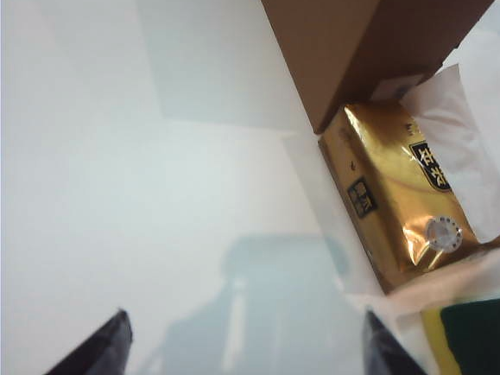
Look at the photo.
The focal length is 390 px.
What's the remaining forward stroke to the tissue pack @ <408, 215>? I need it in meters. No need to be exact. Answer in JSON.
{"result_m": 0.15}
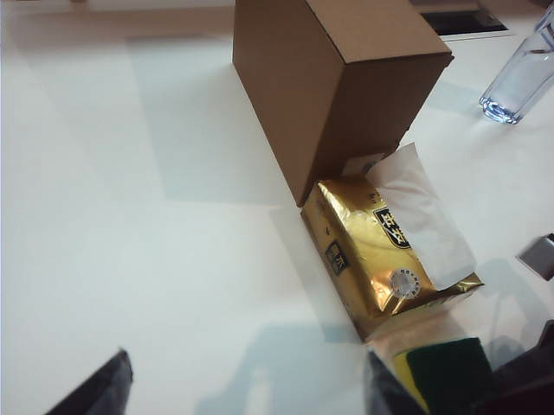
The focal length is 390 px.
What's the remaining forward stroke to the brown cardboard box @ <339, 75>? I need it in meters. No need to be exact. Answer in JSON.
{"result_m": 0.22}
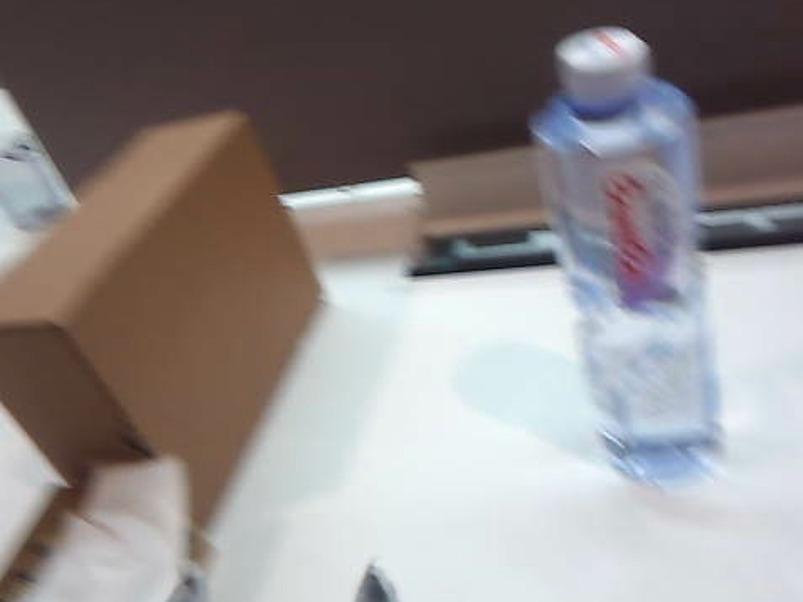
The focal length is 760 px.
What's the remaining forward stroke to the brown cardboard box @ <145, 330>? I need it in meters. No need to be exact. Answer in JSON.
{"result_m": 0.30}
